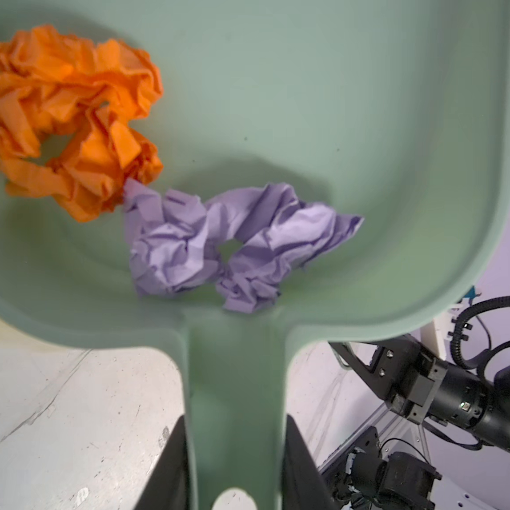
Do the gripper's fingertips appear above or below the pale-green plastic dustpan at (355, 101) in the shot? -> below
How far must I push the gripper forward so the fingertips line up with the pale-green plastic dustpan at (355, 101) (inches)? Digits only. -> 1.6
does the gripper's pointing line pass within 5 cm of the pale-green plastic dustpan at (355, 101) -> no
